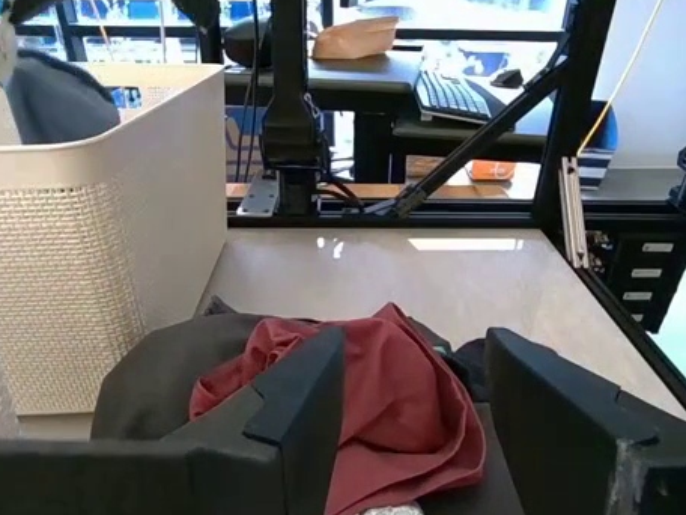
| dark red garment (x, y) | (367,396) |
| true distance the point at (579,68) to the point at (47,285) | 61.4 cm |
